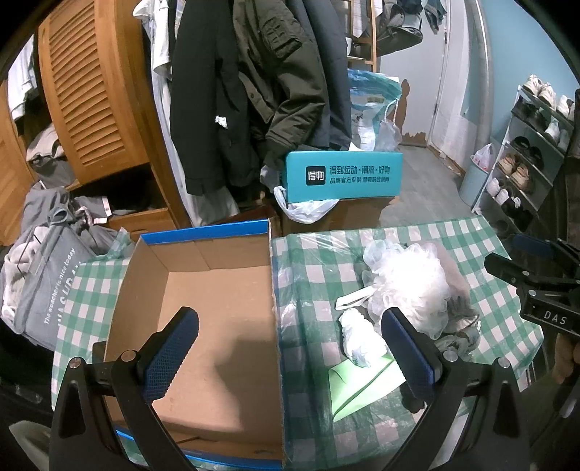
The camera sees point x=205, y=413 at a depth of 232 millimetres.
Point x=192, y=182 and point x=345, y=310 differ in depth, and the closer of them is point x=345, y=310.
The camera is separated from point x=397, y=412 by 217 millimetres.
The distance from the camera to point x=271, y=151 is 526 millimetres.
Of point x=441, y=215 and point x=333, y=408, the more remote from the camera is point x=441, y=215.
